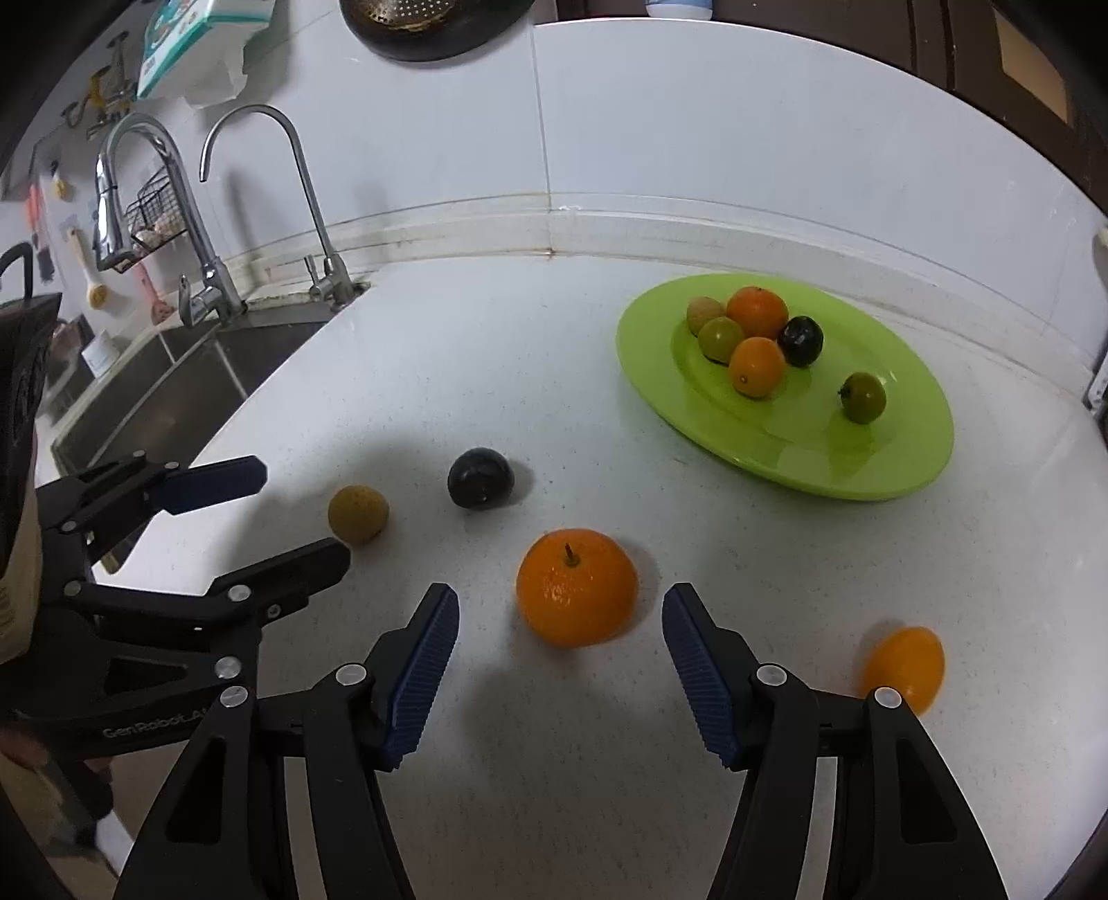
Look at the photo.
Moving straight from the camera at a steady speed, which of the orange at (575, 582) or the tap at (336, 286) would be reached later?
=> the tap
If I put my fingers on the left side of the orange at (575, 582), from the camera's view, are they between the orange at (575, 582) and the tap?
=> yes
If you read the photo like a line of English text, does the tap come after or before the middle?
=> before
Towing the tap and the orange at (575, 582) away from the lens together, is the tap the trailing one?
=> no
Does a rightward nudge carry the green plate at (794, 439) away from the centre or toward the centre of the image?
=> away from the centre
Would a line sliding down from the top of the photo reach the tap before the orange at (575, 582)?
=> yes
